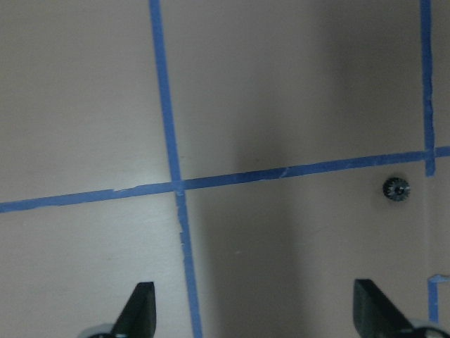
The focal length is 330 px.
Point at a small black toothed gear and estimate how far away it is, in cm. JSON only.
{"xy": [396, 188], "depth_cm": 31.4}
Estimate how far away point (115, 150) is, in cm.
31.6
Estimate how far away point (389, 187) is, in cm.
31.4
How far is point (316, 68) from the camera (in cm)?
30.3
